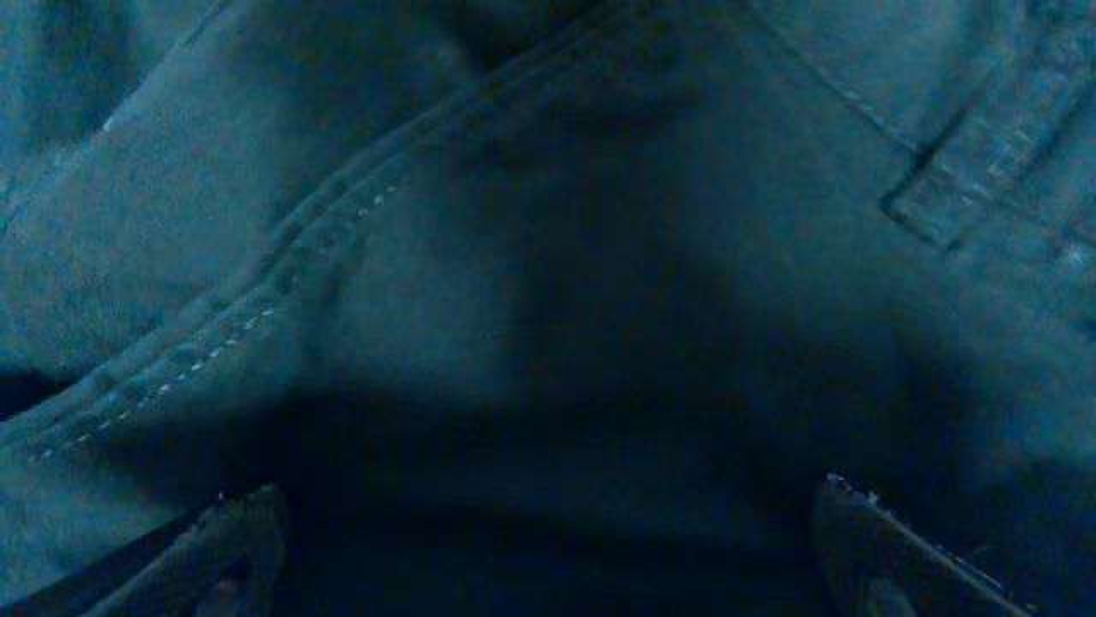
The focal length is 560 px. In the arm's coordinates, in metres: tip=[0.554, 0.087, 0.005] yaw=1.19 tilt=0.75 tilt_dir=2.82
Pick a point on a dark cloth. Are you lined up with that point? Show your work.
Dark cloth: pixel (526, 273)
Going straight down, the gripper lands at: (550, 502)
Gap right in the picture ≈ -0.006 m
Gap up in the picture ≈ 0.046 m
Picture right, in the arm's axes = (cos(yaw), sin(yaw)) = (cos(1.19), sin(1.19)) = (0.372, 0.928)
Picture up, in the arm's axes = (-sin(yaw), cos(yaw)) = (-0.928, 0.372)
Move = gap right × picture right + gap up × picture up = -0.006 × (0.372, 0.928) + 0.046 × (-0.928, 0.372) = (-0.045, 0.012) m
Goal = tip + move = (0.554, 0.087) + (-0.045, 0.012) = (0.509, 0.099) m
Length of the move = √((-0.045)² + 0.012²) = 0.047 m
Lined up (within 0.02 m)? 0.047 ≥ 0.02, so no
